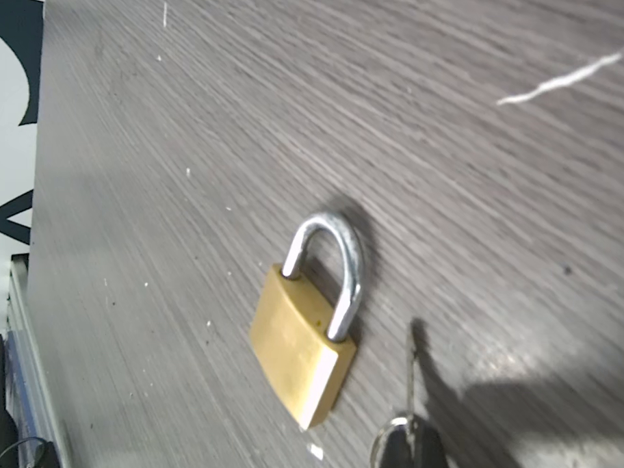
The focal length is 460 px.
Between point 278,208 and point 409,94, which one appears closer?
point 409,94

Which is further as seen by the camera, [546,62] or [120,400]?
[120,400]

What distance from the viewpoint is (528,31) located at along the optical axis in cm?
7.7

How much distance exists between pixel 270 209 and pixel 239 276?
0.031 metres

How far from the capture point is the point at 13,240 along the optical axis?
0.575m

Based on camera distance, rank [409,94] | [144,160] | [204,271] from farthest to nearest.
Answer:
[144,160]
[204,271]
[409,94]

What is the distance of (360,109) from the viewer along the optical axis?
0.381 feet

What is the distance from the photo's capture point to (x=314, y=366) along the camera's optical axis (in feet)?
0.406

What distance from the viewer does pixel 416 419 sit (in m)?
0.100

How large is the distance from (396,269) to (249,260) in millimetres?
69

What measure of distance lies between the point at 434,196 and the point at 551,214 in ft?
0.091

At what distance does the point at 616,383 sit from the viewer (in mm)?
70

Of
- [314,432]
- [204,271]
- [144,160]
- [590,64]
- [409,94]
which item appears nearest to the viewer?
[590,64]

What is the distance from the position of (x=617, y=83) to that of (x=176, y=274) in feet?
0.630

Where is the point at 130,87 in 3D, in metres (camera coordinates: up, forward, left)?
(0.071, 0.254, 0.089)

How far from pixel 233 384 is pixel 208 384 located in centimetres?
2.2

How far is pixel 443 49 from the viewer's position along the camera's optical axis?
93 mm

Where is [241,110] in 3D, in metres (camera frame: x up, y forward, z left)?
(0.040, 0.164, 0.023)

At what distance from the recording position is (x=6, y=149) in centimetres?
52.2

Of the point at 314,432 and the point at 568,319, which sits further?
the point at 314,432

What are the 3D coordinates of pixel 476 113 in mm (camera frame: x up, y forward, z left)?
(23, 88, -33)

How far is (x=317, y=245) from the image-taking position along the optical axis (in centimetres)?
13.6

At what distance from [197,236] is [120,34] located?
12.9 cm
